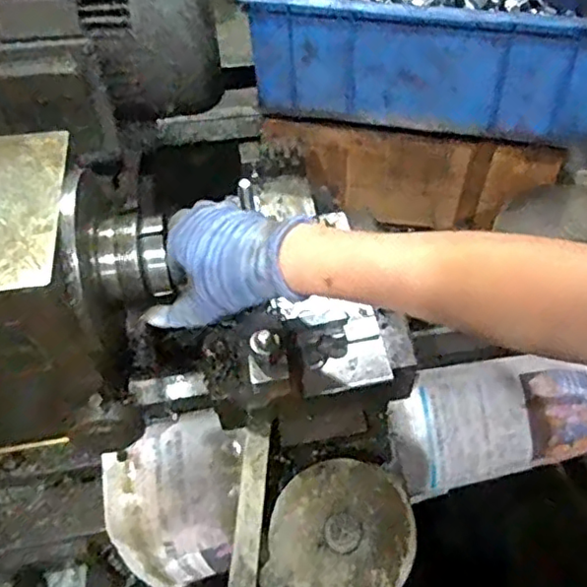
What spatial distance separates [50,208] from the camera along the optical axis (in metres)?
0.45

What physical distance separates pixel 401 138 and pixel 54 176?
39.5 cm

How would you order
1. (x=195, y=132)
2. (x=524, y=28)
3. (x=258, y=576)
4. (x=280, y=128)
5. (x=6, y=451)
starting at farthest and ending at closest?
1. (x=195, y=132)
2. (x=280, y=128)
3. (x=6, y=451)
4. (x=524, y=28)
5. (x=258, y=576)

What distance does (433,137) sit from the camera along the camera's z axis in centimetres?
68.2

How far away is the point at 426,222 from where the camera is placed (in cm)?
79.8

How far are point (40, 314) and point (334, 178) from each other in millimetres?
429

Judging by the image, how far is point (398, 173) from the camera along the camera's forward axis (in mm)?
748

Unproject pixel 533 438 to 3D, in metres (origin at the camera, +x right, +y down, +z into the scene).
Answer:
(0.250, 0.149, 0.631)

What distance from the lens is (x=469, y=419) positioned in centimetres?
63.3

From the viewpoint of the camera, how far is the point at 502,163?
2.303 ft

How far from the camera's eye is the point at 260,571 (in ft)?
1.39

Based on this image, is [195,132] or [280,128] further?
[195,132]

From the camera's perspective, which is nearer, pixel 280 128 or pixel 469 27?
pixel 469 27

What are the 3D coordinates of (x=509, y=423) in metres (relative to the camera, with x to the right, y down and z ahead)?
(0.226, 0.133, 0.632)

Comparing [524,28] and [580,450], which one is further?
[580,450]

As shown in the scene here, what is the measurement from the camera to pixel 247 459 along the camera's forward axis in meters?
0.47

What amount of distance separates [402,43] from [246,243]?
0.31 m

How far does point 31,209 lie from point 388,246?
0.26 metres

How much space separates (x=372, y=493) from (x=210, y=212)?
0.23 meters

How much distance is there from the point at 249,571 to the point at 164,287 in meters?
0.22

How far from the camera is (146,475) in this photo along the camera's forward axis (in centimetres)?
62.7

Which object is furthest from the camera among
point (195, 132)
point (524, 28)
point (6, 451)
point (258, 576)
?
point (195, 132)

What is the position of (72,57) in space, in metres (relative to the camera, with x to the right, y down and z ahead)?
(-0.222, -0.242, 0.630)
